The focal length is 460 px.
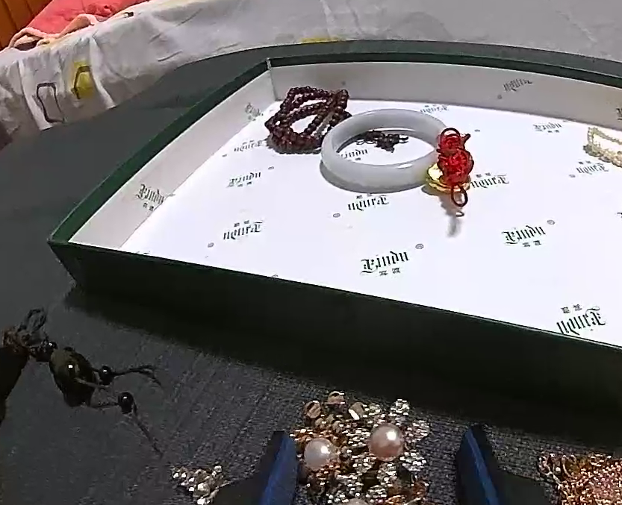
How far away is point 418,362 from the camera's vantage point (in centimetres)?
12.7

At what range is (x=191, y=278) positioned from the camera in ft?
0.49

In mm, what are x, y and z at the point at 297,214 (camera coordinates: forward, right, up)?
(215, -6, 18)

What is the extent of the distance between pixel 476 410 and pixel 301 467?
2.15 inches

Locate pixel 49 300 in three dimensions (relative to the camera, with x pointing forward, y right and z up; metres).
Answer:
(0.219, -0.143, -0.020)

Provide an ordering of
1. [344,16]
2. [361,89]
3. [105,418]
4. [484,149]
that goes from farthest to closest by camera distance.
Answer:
[344,16] > [361,89] > [484,149] > [105,418]

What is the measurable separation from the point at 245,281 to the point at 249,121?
208 millimetres

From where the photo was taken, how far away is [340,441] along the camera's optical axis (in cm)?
12.4

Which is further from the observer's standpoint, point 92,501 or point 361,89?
point 361,89

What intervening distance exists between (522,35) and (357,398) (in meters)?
0.44

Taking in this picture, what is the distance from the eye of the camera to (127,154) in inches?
13.22

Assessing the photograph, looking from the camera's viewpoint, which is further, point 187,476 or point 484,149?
point 484,149

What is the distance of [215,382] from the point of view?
0.505 ft

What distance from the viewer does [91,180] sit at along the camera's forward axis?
32.0 cm

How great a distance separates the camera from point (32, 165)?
408mm

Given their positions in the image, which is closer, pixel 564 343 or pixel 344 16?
pixel 564 343

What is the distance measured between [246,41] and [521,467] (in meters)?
0.62

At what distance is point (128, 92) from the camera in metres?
0.75

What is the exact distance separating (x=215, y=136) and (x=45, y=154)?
0.26 meters

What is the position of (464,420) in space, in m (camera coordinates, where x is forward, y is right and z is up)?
(0.123, 0.045, -0.049)

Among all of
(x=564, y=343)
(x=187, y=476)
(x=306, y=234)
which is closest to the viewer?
(x=564, y=343)

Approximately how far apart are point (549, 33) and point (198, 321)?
444 mm

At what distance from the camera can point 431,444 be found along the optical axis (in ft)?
0.39
